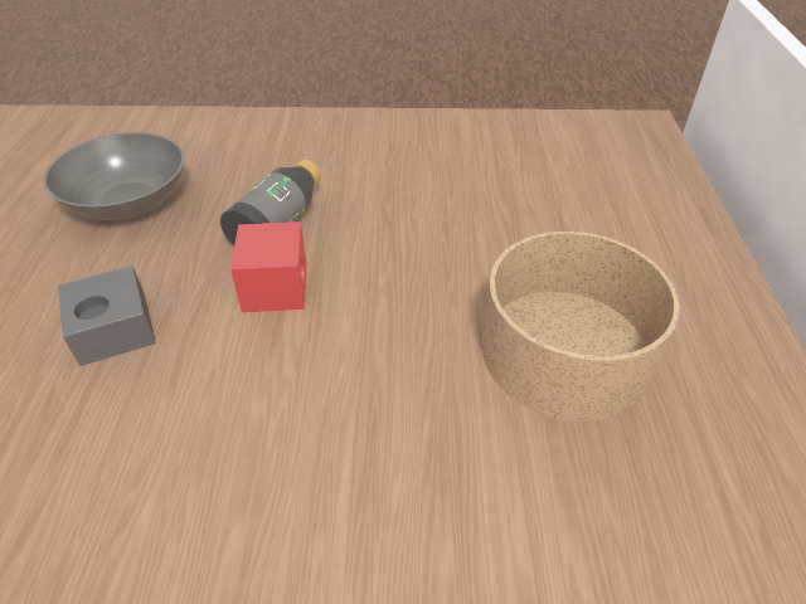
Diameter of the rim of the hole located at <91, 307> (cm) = 2.8
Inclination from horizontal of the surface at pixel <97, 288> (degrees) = 0
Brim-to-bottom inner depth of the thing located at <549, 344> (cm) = 6.8
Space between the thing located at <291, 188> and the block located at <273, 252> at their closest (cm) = 0.6
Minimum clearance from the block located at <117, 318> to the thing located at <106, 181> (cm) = 9.2
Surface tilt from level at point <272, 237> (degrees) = 0
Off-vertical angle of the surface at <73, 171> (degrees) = 33
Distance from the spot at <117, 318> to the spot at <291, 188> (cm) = 21.1
